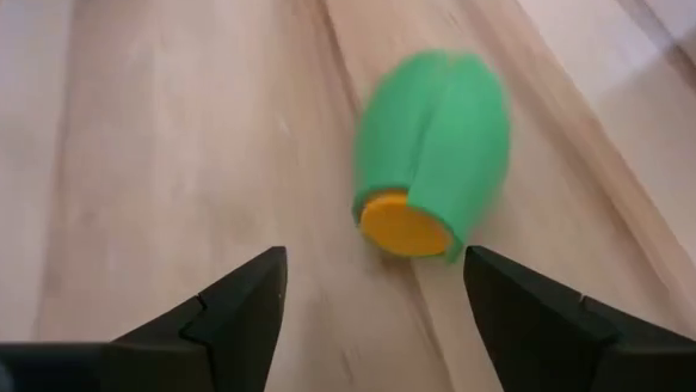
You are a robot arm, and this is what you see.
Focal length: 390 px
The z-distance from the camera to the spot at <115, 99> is 18.3 cm.
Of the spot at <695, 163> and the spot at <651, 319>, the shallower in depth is the spot at <651, 319>.
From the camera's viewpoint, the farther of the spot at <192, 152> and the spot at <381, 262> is the spot at <192, 152>.
